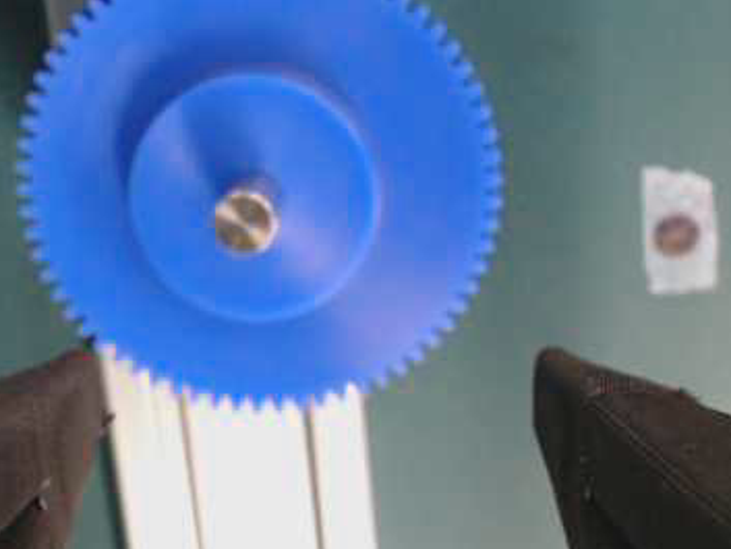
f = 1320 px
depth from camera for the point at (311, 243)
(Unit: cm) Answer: I'd say 26.7 centimetres.
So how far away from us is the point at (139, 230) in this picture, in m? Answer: I'd estimate 0.268 metres.
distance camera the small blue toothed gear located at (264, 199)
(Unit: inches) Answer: Looks like 9.8 inches.
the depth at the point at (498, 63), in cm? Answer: Somewhere near 31.9 centimetres.
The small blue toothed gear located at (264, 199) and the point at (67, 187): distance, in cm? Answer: About 5.1 centimetres.
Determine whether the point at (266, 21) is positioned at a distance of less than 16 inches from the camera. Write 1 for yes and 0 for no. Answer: 1
